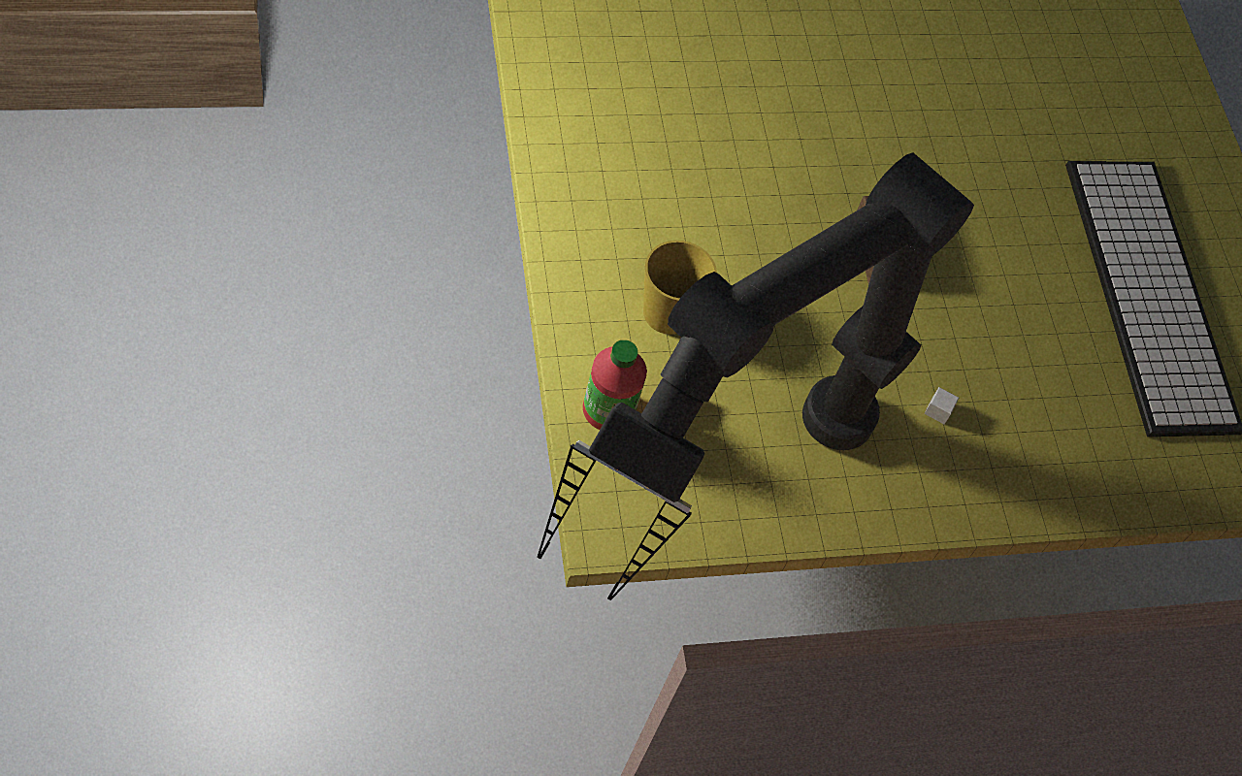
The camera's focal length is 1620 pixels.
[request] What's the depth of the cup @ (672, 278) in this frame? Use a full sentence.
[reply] The z-distance from the camera to the cup @ (672, 278) is 2.0 metres.
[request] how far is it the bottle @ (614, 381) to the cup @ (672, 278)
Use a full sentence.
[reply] Measured point to point, the bottle @ (614, 381) and the cup @ (672, 278) are 0.2 metres apart.
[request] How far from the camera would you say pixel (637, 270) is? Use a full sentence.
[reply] Measured from the camera, pixel (637, 270) is 2.1 metres away.
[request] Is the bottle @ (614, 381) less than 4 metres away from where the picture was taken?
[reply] Yes
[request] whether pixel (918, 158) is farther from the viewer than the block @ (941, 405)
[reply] No
